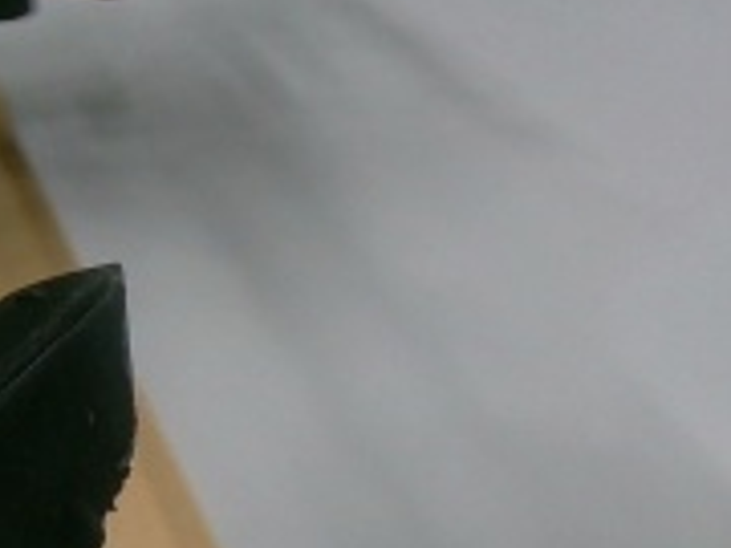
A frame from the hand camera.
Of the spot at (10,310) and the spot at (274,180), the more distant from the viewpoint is the spot at (274,180).
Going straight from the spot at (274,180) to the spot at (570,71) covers 0.134 meters.
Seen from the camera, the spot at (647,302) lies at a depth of 0.276 meters.
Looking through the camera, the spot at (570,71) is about 0.370 meters away.
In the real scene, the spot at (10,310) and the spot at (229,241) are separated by 0.240 meters, point to point.
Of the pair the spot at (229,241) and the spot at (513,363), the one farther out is the spot at (229,241).
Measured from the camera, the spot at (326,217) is 0.324 meters away.
